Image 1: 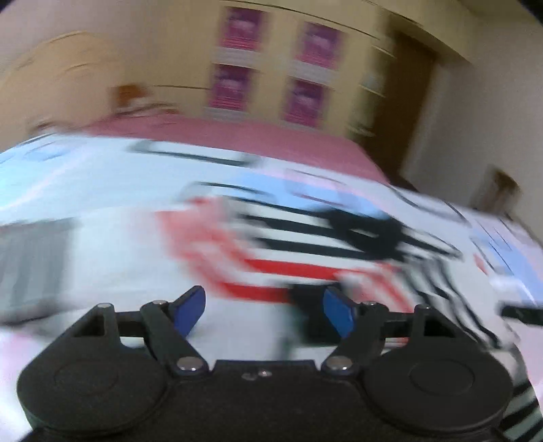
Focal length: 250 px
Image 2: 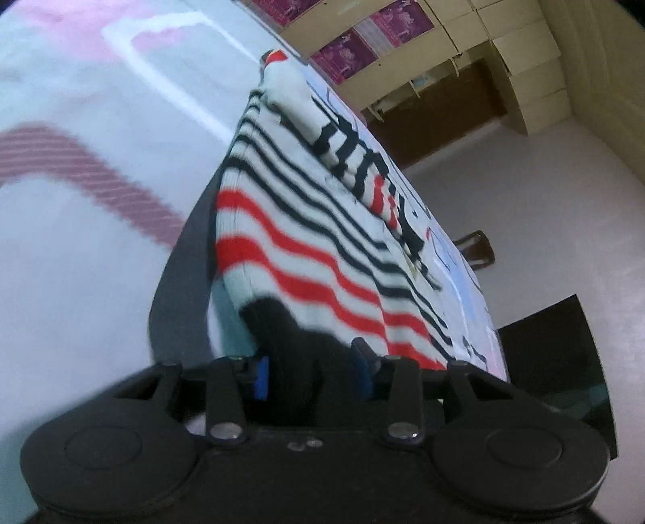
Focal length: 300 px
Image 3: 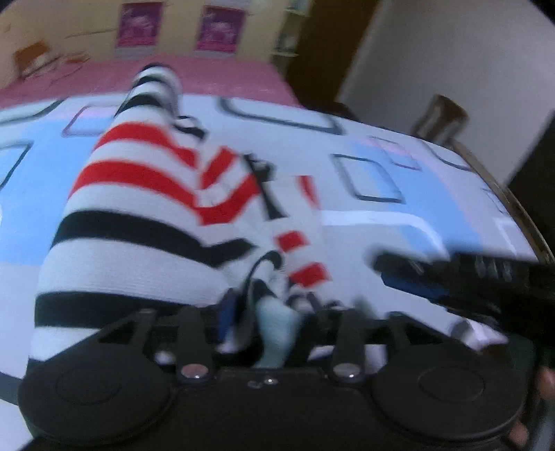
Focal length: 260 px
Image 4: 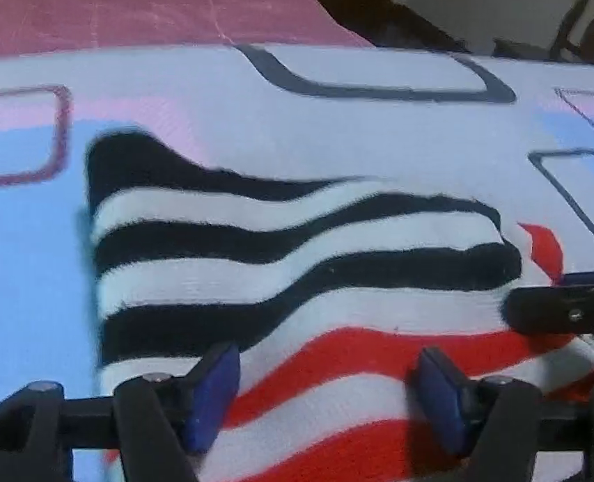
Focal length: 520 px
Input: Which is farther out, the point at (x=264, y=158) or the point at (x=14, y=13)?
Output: point at (x=14, y=13)
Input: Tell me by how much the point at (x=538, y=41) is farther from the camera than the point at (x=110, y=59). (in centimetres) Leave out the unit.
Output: 190
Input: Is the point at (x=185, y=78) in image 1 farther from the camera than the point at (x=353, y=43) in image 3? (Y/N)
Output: N
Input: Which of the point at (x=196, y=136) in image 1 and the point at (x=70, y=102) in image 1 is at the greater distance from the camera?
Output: point at (x=196, y=136) in image 1
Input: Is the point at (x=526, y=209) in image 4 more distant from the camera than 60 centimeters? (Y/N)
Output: N
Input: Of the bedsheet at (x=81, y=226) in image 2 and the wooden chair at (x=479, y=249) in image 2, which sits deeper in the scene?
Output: wooden chair
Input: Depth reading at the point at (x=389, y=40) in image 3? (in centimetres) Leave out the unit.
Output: 209
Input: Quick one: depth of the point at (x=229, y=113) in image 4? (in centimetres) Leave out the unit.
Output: 35
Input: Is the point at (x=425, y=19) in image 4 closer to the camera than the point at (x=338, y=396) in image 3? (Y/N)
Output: N
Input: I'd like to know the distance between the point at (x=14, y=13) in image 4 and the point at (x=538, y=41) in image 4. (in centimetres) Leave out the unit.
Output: 228
